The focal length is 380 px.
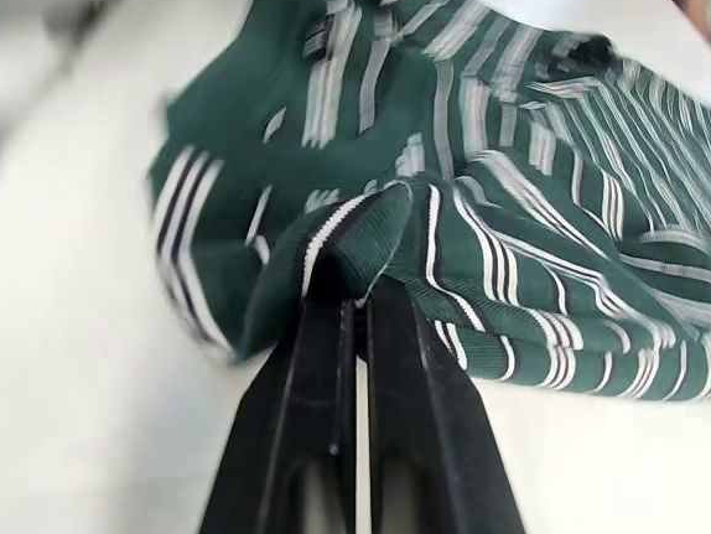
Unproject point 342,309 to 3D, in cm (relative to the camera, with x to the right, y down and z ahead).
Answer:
(-0.3, 0.8, 7.3)

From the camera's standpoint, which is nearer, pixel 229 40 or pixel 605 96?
pixel 229 40

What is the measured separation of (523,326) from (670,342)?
0.298ft

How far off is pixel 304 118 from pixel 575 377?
0.560 feet

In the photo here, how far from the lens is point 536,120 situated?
264 millimetres

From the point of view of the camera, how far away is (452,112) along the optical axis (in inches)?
8.87

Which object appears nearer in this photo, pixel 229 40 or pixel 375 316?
pixel 375 316

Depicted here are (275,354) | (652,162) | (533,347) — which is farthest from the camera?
(652,162)

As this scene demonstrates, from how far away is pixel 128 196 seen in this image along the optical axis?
140mm

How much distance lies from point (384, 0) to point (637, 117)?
242 mm

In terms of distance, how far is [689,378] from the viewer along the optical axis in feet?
0.615

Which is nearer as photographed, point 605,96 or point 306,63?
point 306,63

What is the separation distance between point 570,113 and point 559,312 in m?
0.197

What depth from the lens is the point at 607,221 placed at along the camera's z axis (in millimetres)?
231

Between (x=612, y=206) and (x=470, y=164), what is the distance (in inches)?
4.22

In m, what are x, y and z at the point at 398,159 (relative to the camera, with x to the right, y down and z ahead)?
(0.021, -0.053, 0.188)

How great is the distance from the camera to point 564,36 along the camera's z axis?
1.122 ft

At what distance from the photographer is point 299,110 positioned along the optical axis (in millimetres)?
184

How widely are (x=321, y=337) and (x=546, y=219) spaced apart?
0.178 metres

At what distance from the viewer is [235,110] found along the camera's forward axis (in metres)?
0.172

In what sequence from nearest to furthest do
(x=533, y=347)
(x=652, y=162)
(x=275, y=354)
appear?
(x=275, y=354), (x=533, y=347), (x=652, y=162)

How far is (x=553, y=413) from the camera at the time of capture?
16.0 centimetres

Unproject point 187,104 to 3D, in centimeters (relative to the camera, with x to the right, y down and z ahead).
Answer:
(-7.4, -7.1, 16.7)
